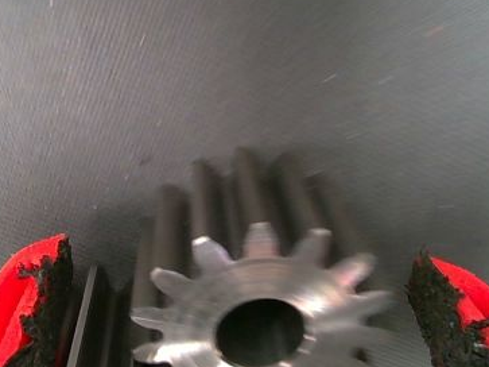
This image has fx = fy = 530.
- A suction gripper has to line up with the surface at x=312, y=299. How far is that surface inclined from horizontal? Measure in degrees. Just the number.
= 2
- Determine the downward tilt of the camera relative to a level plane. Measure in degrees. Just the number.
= 59
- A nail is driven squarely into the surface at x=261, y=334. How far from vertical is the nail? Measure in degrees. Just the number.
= 25
